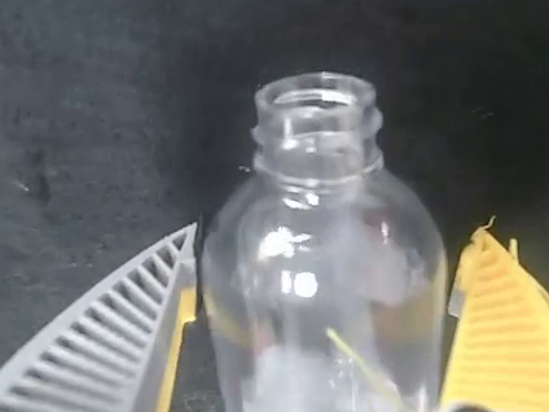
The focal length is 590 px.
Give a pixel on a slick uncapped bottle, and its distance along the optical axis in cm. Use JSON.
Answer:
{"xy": [313, 248], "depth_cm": 10.8}

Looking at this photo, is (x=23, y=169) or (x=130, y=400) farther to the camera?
(x=23, y=169)

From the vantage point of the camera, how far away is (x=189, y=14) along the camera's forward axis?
4.12 inches

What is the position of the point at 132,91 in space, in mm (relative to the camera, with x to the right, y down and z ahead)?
(-27, -22, 111)

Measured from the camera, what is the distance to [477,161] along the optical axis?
12.0 centimetres

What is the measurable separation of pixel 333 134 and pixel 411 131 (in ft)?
0.064

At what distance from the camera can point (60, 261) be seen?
0.130 m

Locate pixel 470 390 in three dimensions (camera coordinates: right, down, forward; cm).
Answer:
(2.9, 2.7, 9.0)

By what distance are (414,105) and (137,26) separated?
0.055 meters

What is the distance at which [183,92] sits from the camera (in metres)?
0.112

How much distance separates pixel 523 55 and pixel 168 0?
0.218ft

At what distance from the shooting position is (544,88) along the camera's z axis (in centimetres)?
11.2

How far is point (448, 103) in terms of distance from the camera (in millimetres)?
114

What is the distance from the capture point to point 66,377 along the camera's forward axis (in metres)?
0.089

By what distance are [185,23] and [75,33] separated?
2.1 cm

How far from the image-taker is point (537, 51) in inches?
4.29

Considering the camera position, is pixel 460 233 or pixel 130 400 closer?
pixel 130 400

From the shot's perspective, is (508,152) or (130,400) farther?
(508,152)
